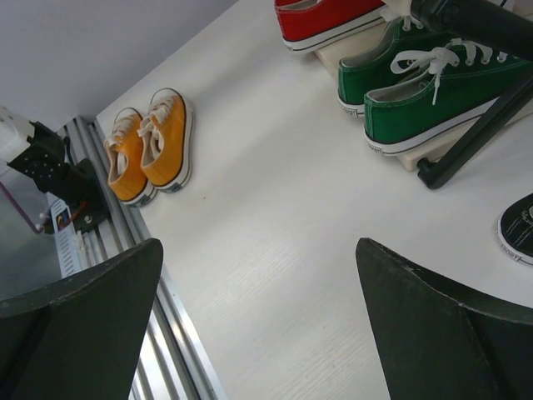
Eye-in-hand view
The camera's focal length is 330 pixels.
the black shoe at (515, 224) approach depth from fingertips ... 9.6 cm
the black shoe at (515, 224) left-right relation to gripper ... right
